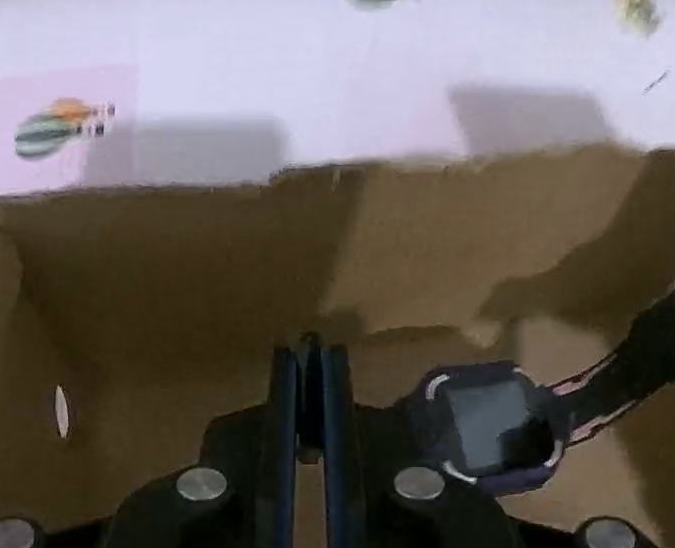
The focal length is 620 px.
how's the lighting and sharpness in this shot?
it's a bit soft and grainy, with a bright surface up top and dark shadows lower down.
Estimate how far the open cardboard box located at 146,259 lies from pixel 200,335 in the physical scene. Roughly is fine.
2 in
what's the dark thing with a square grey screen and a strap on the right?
a black digital watch
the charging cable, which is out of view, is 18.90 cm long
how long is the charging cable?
the charging cable is 18.90 cm long.
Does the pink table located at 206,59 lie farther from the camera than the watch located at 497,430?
yes
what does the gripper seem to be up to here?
it looks like it's picking up a watch from a cardboard box or putting it in.
